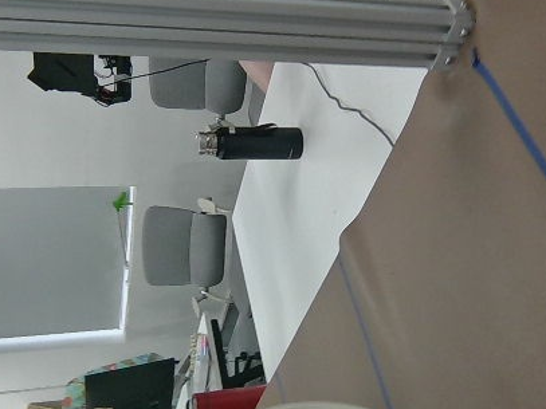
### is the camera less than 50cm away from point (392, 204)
no

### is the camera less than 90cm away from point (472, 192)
yes

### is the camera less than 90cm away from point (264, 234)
no

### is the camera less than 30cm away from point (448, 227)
no

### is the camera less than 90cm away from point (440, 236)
yes

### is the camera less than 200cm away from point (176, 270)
no

